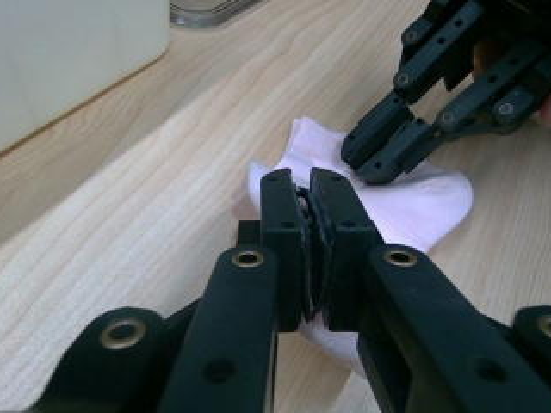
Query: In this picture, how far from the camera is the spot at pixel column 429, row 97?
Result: The depth is 26.3 centimetres.
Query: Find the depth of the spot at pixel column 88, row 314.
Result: It's roughly 14.3 centimetres from the lens.
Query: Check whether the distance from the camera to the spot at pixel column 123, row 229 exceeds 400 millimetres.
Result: No.
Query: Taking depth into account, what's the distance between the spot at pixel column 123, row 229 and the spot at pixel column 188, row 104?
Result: ~9.1 centimetres
